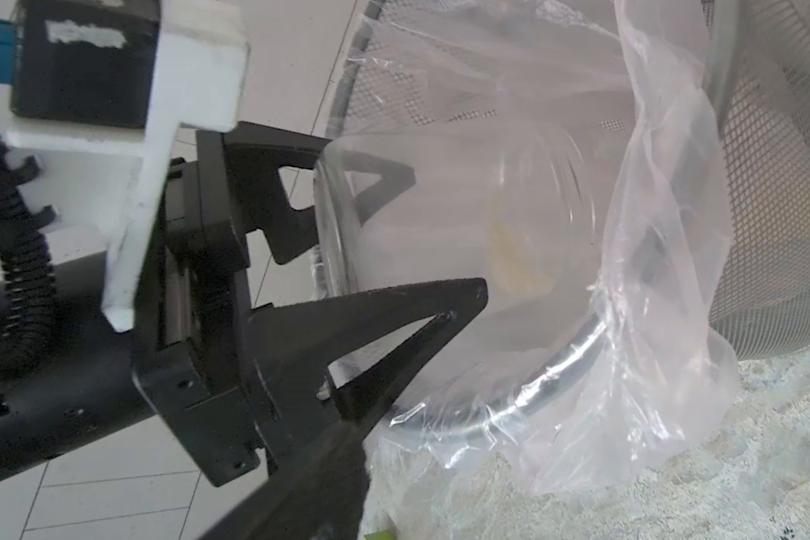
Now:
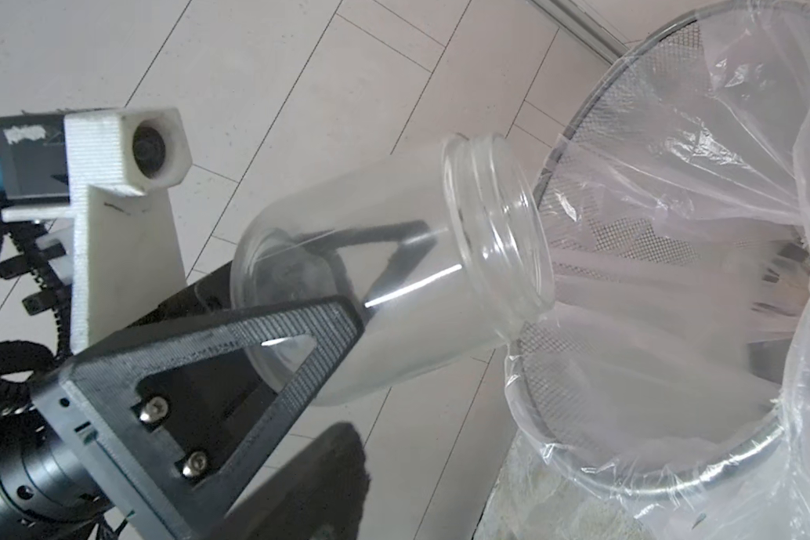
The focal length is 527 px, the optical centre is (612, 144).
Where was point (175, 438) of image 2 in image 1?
moved
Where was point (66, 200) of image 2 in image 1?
moved
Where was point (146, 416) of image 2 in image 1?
moved
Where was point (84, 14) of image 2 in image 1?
out of view
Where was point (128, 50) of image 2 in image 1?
out of view
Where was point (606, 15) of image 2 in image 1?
out of view
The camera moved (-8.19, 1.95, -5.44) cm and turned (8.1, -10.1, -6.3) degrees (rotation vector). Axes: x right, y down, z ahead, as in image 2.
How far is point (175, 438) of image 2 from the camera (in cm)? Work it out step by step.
In image 1: it moved, so can't triangulate
Estimated depth ≈ 19.0 cm
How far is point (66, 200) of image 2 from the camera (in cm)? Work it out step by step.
In image 1: it moved, so can't triangulate
Estimated depth ≈ 21.3 cm
